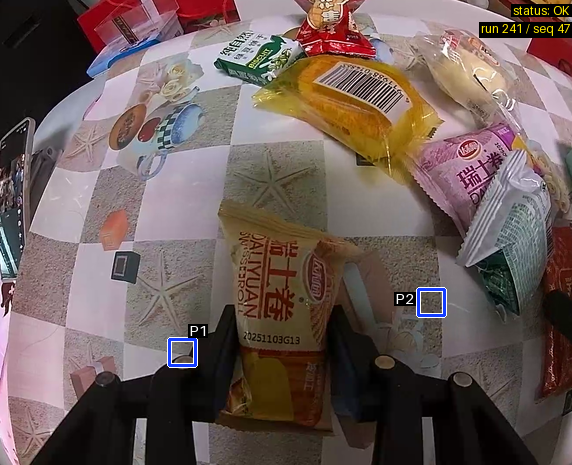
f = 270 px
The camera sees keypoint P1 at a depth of 13.1 centimeters.
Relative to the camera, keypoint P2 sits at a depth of 12.3 centimeters.
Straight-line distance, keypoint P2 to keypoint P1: 13.8 centimeters.
